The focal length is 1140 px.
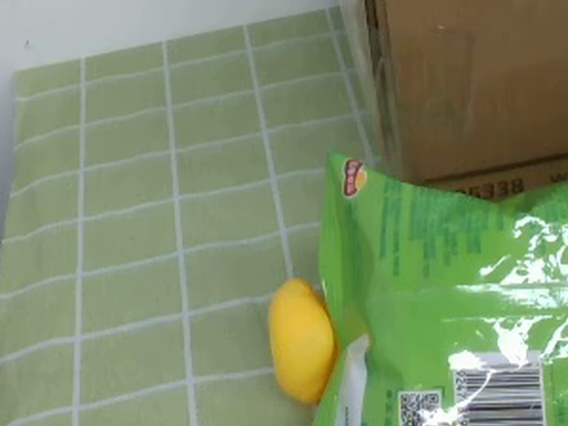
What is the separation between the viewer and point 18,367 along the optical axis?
1.626 ft

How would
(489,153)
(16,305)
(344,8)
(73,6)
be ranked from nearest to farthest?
(489,153) → (16,305) → (344,8) → (73,6)

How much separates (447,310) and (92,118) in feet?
1.037

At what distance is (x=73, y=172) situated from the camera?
0.599 meters

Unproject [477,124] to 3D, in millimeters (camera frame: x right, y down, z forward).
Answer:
(78, -36, 464)

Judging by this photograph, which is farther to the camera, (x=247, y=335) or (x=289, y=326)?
(x=247, y=335)

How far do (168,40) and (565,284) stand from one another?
370 millimetres

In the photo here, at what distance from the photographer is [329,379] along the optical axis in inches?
15.97

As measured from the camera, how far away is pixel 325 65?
0.635m

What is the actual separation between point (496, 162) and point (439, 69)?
57 mm

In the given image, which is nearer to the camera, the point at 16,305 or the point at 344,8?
the point at 16,305

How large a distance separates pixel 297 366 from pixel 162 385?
0.072 metres

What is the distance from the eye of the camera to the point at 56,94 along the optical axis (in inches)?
26.00

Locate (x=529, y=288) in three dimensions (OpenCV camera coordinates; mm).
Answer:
(80, 25, 377)

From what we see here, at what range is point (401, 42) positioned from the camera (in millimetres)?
433

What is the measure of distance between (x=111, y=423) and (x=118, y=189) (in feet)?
0.502

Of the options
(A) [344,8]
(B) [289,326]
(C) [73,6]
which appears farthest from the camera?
(C) [73,6]

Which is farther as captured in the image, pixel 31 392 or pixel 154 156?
pixel 154 156

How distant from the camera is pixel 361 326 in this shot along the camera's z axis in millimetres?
393

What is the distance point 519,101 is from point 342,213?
9.5 cm

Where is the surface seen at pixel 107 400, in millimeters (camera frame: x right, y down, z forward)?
(-73, 77, 473)

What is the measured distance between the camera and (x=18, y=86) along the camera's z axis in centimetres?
67.6

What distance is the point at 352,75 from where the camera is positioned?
2.050 ft
